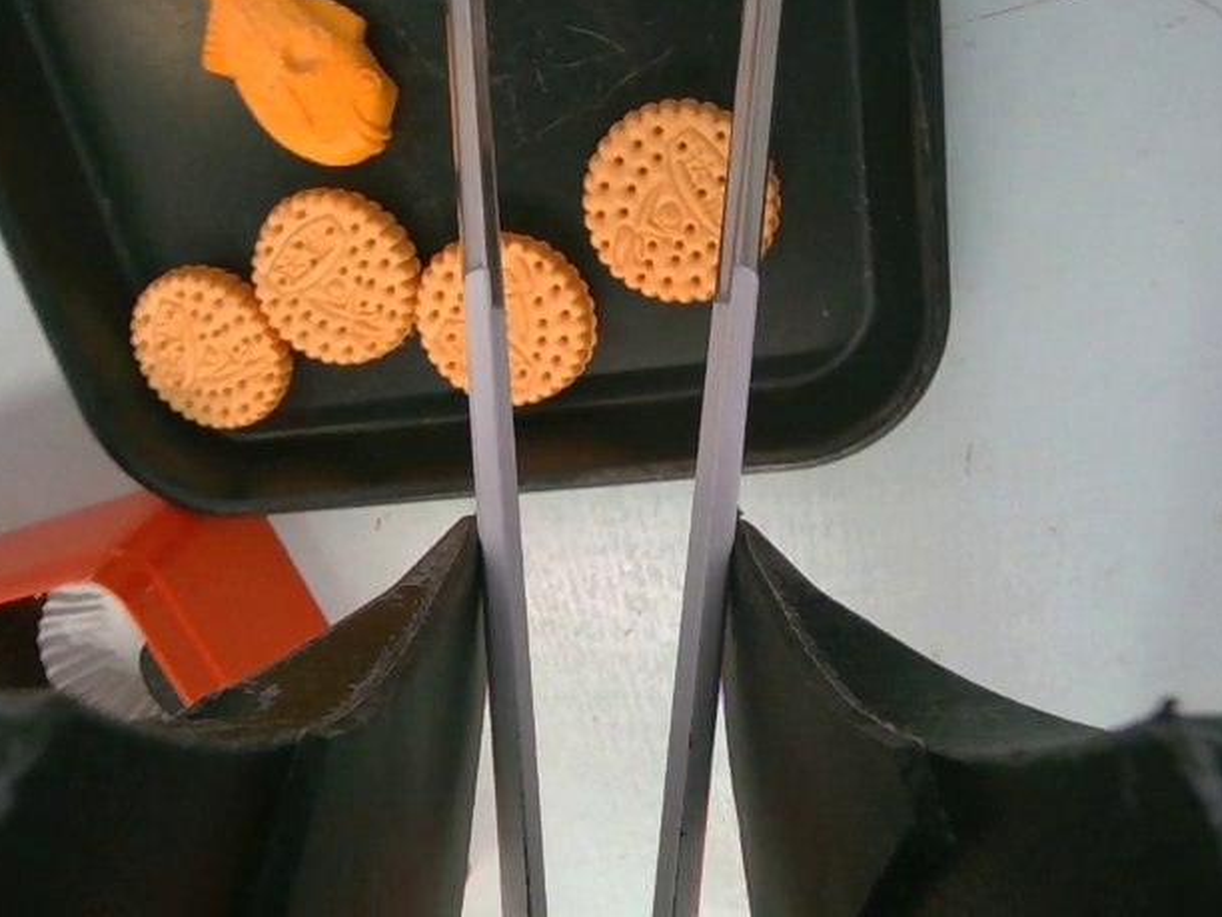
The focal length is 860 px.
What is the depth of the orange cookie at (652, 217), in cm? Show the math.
Actual size ≈ 4.6 cm
Opposite edges: (646, 295), (661, 102)
Size in pixels = √((661 - 646)² + (295 - 102)²) = 194 px
Distance = focal length × actual size / size in pixels = 860 × 4.6 / 194 = 20.4 cm
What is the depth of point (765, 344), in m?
0.229
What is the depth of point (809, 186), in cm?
21.0
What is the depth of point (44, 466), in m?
0.294
